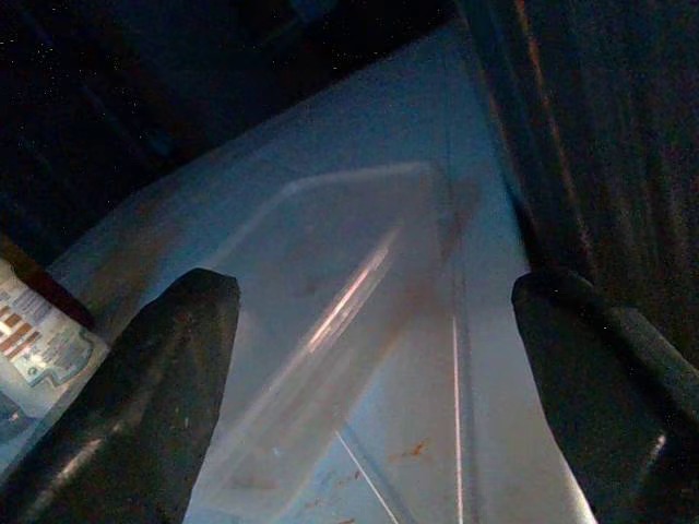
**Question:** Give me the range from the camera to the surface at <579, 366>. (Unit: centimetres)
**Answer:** Looks like 7.4 cm.

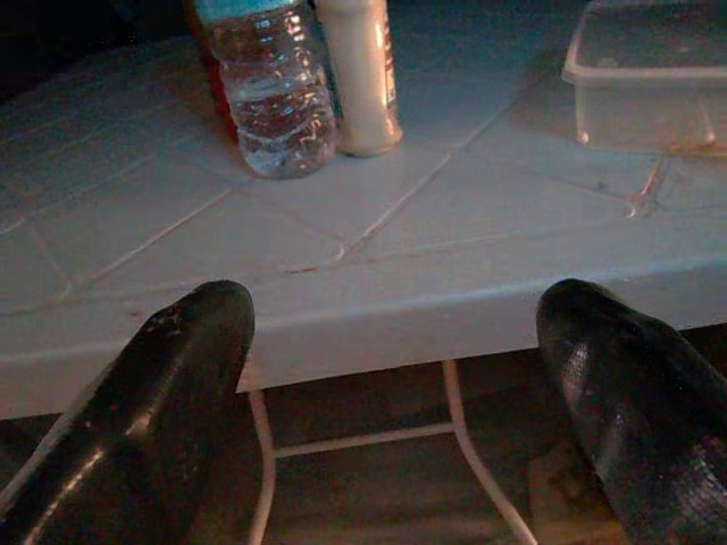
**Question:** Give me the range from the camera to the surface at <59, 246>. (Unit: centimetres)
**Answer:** Looks like 26.0 cm.

